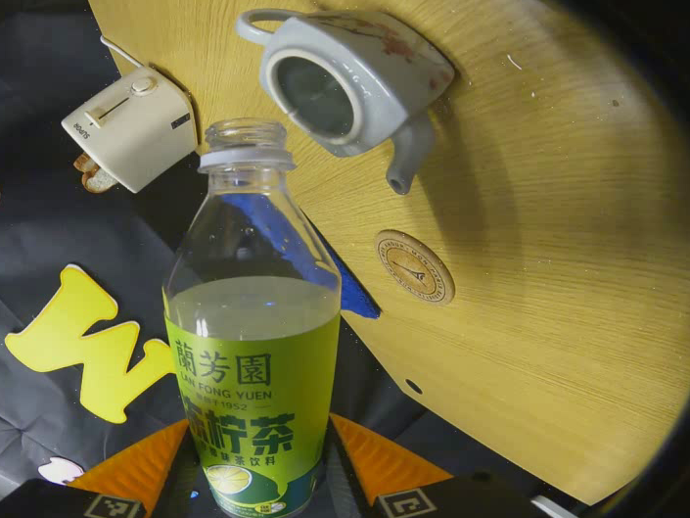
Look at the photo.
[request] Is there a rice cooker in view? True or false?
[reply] False.
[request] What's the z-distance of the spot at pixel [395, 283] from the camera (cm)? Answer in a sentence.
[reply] The spot at pixel [395, 283] has a depth from the camera of 37.9 centimeters.
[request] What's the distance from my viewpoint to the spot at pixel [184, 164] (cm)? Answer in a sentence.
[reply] The distance between the lens and the spot at pixel [184, 164] is 49.6 centimeters.
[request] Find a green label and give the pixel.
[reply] [254, 345]
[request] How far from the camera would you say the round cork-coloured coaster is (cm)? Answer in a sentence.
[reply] The distance from the camera to the round cork-coloured coaster is 31.0 centimeters.
